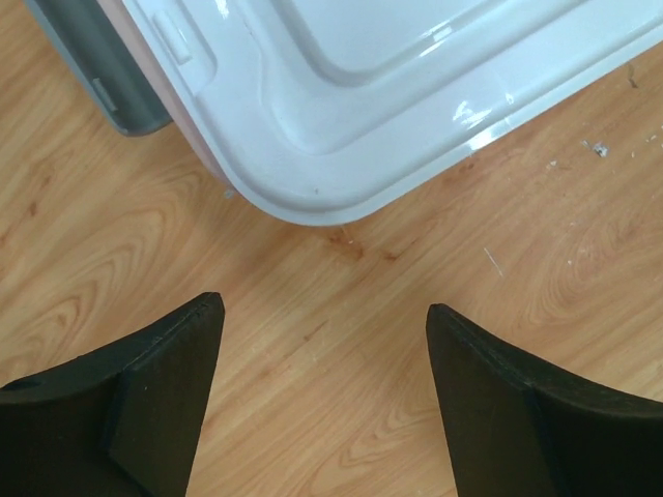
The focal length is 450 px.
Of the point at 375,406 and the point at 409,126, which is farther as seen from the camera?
the point at 375,406

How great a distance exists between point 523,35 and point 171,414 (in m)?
0.134

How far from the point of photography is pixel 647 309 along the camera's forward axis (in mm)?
284

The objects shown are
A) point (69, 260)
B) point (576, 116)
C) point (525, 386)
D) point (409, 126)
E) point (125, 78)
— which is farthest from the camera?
point (69, 260)

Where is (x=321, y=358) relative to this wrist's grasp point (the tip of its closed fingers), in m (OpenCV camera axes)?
(-0.004, 0.053, 0.148)

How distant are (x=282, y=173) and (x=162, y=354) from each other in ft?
0.208

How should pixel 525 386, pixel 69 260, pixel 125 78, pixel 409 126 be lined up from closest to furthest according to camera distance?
pixel 525 386, pixel 409 126, pixel 125 78, pixel 69 260

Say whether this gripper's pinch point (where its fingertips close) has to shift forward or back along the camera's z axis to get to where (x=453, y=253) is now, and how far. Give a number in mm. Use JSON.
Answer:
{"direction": "forward", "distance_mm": 138}

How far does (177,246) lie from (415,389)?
0.604 ft

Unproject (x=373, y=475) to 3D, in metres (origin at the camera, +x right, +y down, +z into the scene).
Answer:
(0.029, 0.156, 0.304)

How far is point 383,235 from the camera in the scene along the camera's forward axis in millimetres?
288

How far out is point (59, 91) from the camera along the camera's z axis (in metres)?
0.288

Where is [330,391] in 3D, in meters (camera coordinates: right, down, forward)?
(-0.001, 0.096, 0.299)

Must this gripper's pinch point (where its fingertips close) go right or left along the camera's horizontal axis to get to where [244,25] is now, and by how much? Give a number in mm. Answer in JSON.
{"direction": "left", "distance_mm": 21}

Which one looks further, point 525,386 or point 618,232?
point 618,232

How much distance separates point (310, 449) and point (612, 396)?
0.260 m

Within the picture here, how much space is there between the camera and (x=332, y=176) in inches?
5.23

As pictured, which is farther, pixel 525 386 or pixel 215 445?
pixel 215 445

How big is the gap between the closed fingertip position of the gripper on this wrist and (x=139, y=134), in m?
0.095

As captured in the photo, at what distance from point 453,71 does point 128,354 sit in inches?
4.27

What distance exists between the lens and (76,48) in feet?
0.514

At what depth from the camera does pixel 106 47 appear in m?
0.158

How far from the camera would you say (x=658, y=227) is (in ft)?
0.915

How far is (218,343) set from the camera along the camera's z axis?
0.482 ft

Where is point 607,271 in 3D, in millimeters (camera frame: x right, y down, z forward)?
(174, 15, 283)

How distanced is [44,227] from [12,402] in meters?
0.290

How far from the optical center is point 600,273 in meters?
0.283
